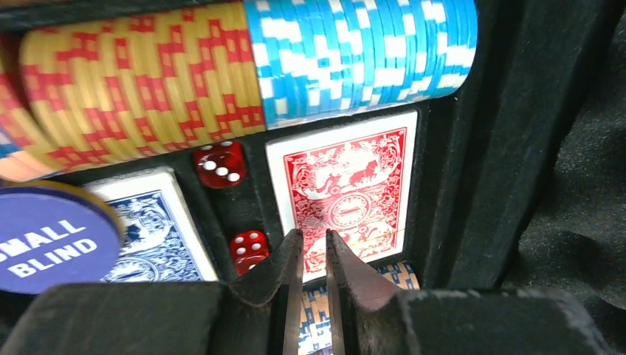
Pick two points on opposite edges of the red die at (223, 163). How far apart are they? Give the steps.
True span: about 1.8 cm
Edge pixels: (197, 171), (243, 159)
Span in pixels = sqrt((243 - 197)^2 + (171 - 159)^2) = 48 px
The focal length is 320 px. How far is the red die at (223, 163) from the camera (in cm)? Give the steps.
Distance = focal length * true span / span in pixels = 320 * 1.8 / 48 = 12.0 cm
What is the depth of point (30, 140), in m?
0.079
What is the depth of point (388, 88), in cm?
9.9
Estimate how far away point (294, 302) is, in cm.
9.0
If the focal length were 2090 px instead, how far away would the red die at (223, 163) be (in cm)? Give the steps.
Distance = focal length * true span / span in pixels = 2090 * 1.8 / 48 = 78.4 cm
